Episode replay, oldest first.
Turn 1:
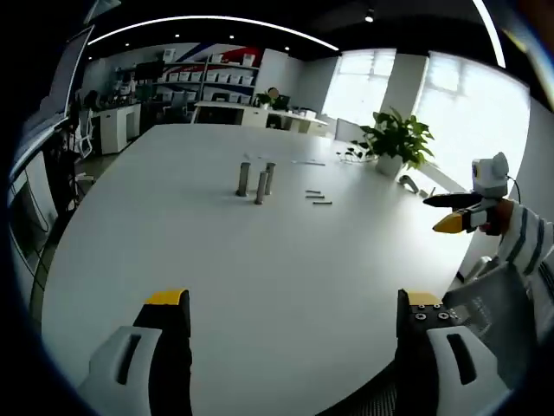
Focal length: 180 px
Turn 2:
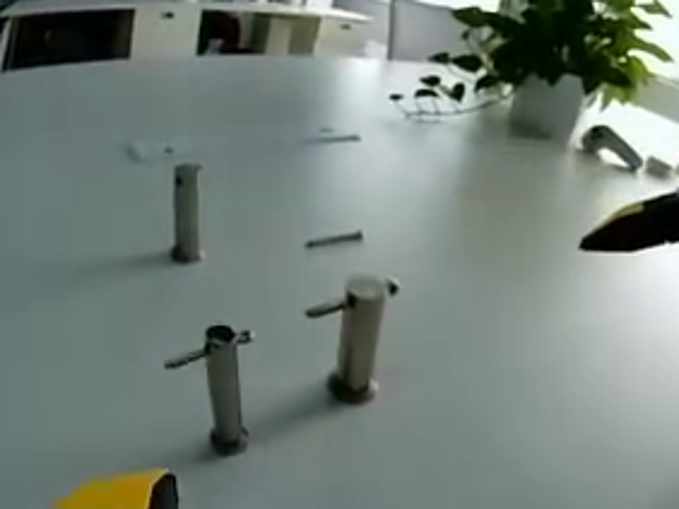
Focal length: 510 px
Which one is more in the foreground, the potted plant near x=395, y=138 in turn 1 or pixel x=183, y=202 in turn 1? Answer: pixel x=183, y=202 in turn 1
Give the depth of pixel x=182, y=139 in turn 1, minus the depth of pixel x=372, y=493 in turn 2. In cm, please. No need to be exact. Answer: 37 centimetres
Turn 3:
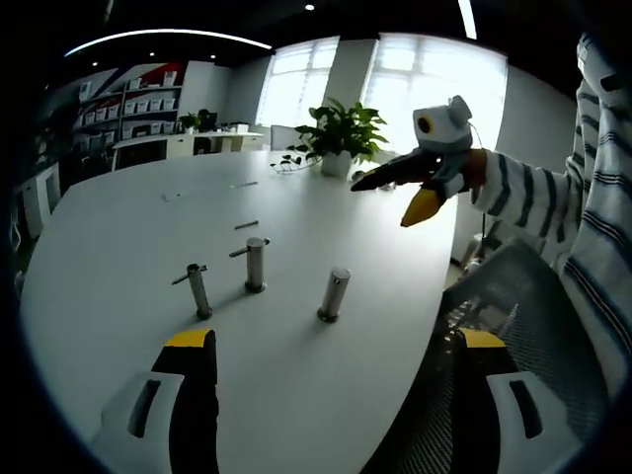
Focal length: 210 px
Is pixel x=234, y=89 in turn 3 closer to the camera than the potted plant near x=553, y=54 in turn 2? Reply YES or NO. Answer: NO
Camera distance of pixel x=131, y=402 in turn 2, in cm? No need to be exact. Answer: 24 centimetres
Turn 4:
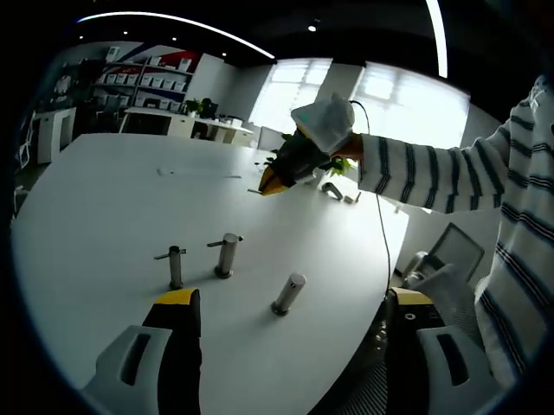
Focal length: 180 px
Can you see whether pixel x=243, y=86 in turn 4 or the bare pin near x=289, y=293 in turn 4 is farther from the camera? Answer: pixel x=243, y=86 in turn 4
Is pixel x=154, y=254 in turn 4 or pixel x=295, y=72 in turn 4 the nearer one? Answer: pixel x=154, y=254 in turn 4
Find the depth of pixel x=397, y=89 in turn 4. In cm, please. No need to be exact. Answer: 186 centimetres
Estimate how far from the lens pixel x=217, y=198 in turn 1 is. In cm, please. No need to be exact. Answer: 33 centimetres
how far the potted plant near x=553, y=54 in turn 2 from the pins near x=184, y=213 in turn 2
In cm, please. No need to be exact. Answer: 68 centimetres
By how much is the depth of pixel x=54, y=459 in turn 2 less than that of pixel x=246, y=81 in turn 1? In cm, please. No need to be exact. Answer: 378 centimetres
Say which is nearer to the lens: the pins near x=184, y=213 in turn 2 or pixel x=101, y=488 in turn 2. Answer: pixel x=101, y=488 in turn 2
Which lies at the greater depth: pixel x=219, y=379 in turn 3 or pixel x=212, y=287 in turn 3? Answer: pixel x=212, y=287 in turn 3
